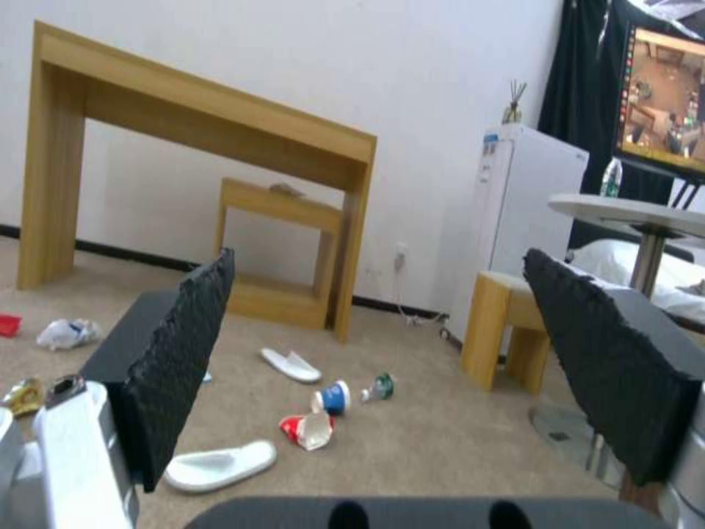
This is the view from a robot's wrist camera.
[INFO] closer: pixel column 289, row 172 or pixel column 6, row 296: Pixel column 6, row 296.
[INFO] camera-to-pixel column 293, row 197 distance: 172 cm.
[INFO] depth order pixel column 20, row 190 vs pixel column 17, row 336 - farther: Pixel column 20, row 190.
